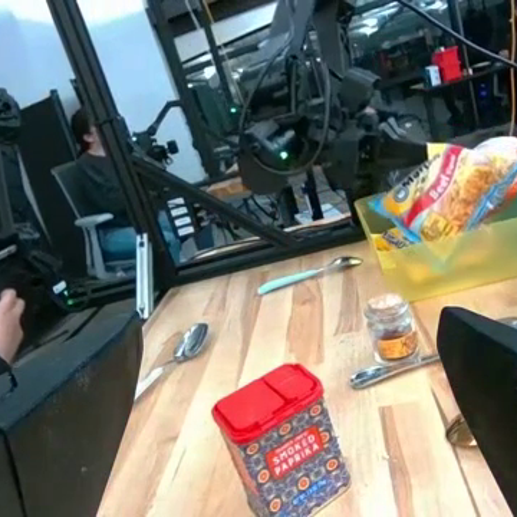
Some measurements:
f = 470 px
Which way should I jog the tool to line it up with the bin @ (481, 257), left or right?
From what I can see, right.
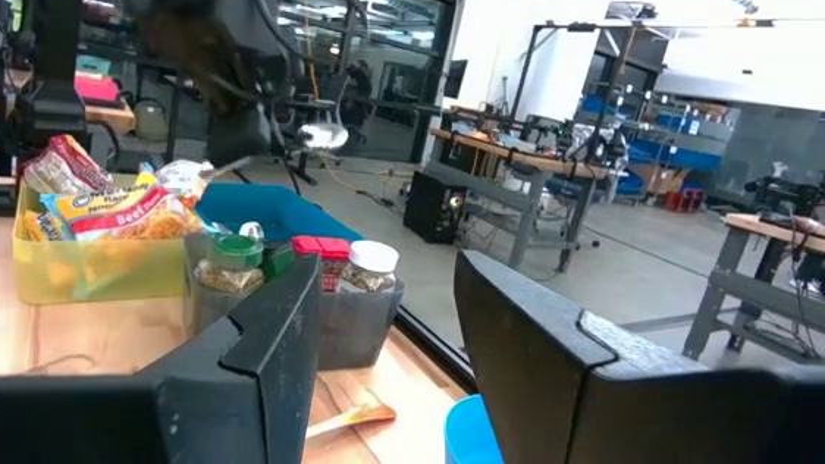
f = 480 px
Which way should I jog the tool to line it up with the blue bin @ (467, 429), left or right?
From what I can see, right.
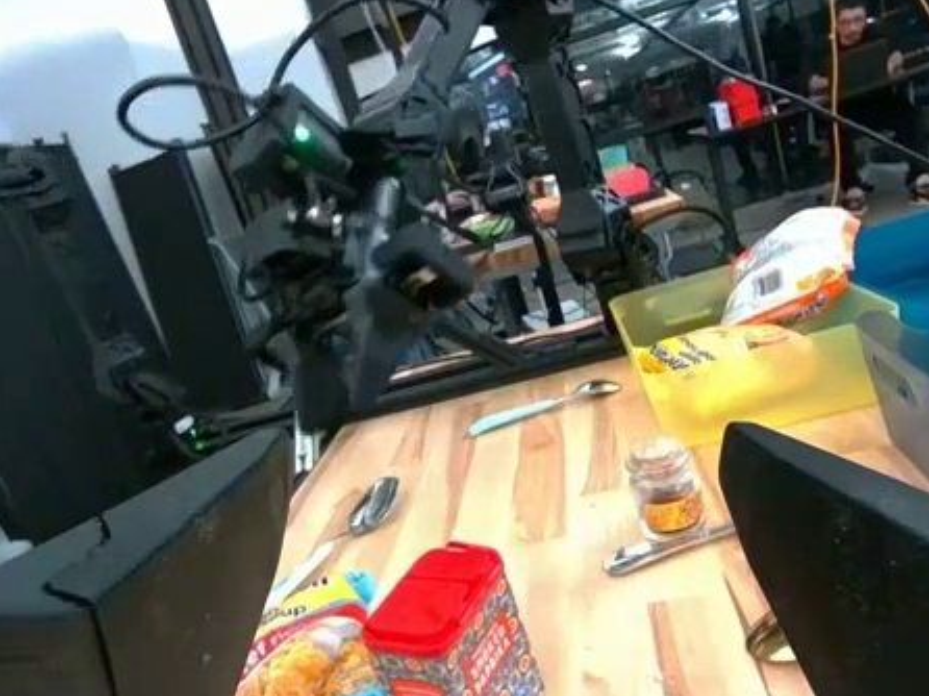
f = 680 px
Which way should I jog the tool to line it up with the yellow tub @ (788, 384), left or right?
From what I can see, right.
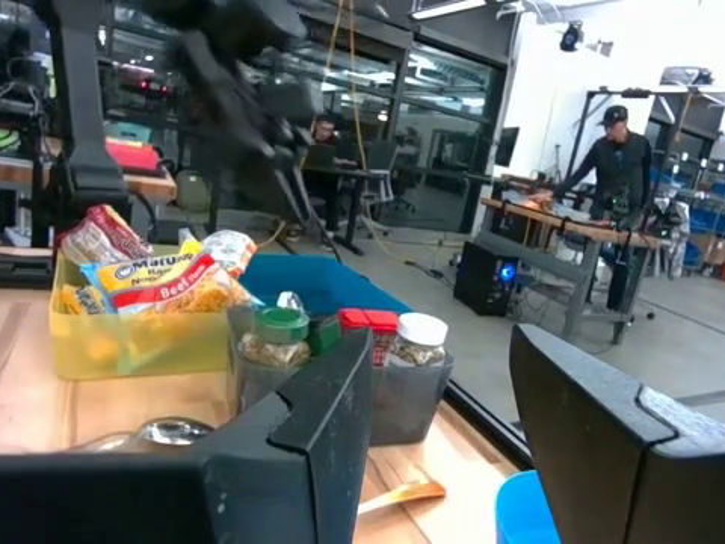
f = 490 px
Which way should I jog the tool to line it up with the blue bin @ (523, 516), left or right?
From what I can see, right.
